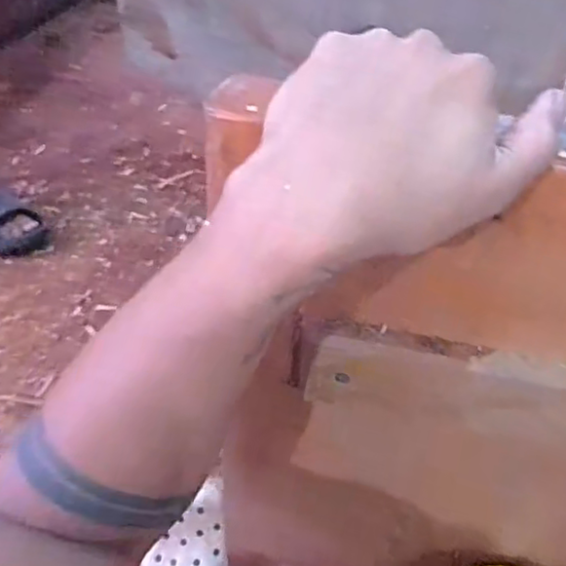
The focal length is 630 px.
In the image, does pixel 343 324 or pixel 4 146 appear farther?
pixel 4 146

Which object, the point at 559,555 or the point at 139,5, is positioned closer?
the point at 559,555

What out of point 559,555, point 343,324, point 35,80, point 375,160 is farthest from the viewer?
point 35,80

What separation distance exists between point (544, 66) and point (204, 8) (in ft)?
0.748

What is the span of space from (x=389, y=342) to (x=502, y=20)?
22.3 centimetres

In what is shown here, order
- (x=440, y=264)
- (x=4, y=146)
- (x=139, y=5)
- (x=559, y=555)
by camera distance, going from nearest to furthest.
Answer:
1. (x=440, y=264)
2. (x=559, y=555)
3. (x=139, y=5)
4. (x=4, y=146)

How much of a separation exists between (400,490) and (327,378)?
0.381 feet

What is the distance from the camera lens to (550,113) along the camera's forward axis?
0.739ft

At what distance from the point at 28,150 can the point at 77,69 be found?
353 millimetres

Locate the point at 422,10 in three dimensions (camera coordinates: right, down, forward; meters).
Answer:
(0.087, -0.171, 0.376)

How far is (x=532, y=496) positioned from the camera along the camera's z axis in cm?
35.7

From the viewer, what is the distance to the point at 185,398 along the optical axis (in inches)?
10.05

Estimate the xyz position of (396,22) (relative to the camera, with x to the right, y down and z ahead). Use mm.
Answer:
(72, -166, 387)

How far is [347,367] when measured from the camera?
12.15 inches

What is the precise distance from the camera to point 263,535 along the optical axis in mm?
449

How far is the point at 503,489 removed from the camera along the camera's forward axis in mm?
358

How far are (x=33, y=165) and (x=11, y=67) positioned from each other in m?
0.353

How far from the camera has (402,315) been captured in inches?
11.74

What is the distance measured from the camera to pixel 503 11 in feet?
1.206

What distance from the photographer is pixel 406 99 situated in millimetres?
219

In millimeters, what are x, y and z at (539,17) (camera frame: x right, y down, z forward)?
(159, -166, 365)

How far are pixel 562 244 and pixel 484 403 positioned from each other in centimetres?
9.7
